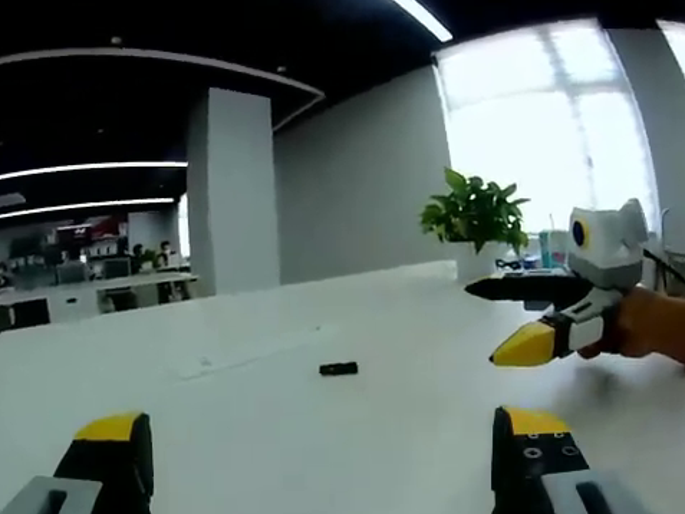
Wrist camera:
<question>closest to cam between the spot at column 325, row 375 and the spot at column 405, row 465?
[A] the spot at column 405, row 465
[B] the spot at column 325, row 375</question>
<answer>A</answer>
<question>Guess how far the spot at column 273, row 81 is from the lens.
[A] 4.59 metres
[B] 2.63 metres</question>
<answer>B</answer>
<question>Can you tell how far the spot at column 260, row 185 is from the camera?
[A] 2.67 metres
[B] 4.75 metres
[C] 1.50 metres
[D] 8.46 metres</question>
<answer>A</answer>
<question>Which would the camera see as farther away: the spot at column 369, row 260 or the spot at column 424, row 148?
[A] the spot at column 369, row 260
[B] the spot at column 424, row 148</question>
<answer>A</answer>
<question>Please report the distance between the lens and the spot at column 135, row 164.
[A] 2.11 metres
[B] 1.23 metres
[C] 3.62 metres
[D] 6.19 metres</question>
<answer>C</answer>
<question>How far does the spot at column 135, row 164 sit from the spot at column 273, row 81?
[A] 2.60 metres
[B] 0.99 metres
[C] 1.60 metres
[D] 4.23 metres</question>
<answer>A</answer>
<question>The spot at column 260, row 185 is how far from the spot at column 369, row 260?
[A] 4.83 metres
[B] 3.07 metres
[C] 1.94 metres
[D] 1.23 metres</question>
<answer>D</answer>
